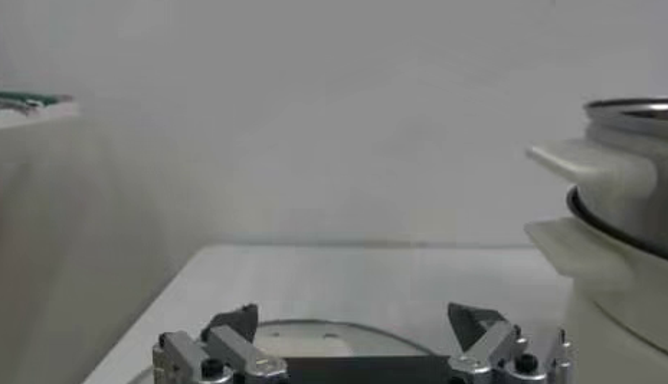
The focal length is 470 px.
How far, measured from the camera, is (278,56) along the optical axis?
2.031 feet

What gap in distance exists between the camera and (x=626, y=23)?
58.1 cm

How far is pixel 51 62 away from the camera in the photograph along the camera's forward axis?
63.9 centimetres

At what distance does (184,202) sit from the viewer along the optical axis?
0.68 meters

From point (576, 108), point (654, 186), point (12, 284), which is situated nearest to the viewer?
point (654, 186)

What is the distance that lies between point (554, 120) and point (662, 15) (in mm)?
170

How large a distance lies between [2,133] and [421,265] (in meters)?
0.61

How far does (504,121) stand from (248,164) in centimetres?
34.9

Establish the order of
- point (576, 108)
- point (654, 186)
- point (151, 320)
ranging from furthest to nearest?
point (576, 108) > point (151, 320) > point (654, 186)

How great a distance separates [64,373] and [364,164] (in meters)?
0.60

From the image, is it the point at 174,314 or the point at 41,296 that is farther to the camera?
the point at 41,296

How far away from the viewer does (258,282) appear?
562 millimetres

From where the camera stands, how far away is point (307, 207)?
669mm

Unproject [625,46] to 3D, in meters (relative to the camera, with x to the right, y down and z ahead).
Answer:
(0.361, -0.180, 0.587)

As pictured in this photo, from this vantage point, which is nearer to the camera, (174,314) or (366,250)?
(174,314)

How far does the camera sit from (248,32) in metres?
0.61

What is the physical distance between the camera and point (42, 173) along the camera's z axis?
67.9 centimetres

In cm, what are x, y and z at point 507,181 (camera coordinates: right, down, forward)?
(23.4, -1.3, 64.1)

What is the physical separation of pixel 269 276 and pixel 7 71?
0.46 m

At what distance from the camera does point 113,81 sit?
0.64m

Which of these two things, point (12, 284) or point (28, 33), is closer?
point (28, 33)

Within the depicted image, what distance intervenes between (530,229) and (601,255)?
6.8 cm

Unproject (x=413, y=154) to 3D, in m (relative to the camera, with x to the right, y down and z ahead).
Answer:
(0.107, -0.050, 0.640)
